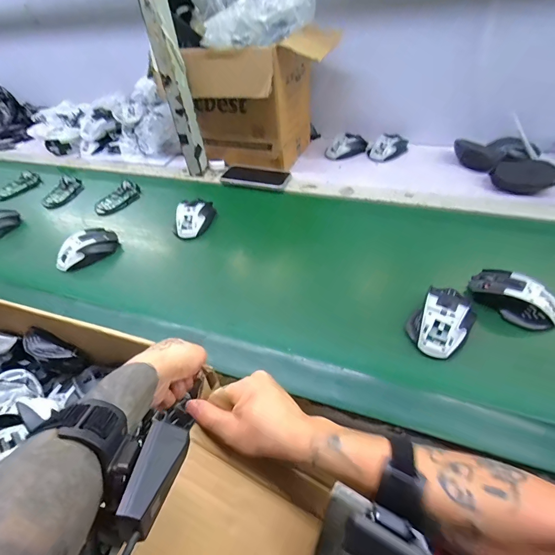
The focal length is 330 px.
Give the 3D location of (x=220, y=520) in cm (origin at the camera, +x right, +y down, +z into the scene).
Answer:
(-5.4, 23.0, 31.1)

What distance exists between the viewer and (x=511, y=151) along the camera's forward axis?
2.435 ft

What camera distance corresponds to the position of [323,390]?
1.323ft

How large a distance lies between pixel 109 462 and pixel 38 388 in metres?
0.38

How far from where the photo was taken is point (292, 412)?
0.32 m

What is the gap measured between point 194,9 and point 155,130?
289 mm

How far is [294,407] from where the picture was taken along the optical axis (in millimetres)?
331

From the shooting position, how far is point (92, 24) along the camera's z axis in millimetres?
1247

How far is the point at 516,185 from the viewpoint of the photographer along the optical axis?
668 mm

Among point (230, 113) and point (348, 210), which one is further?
point (230, 113)

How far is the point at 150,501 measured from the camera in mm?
213

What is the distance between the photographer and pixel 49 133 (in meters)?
0.97

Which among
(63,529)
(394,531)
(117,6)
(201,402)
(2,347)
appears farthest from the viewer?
(117,6)

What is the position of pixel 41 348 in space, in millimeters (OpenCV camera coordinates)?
(-365, 110, 507)

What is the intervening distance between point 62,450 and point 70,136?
3.482ft

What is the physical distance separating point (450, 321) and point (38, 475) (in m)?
0.44

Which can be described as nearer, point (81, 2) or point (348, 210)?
point (348, 210)

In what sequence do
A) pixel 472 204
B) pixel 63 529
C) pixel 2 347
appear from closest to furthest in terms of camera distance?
1. pixel 63 529
2. pixel 2 347
3. pixel 472 204

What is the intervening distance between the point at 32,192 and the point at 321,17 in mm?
984

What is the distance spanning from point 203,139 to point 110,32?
2.852ft

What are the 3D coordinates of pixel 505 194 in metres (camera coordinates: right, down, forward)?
(0.462, -0.167, 0.667)

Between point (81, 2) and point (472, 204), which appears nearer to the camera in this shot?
point (472, 204)

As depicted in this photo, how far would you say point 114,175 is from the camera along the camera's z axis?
34.47 inches
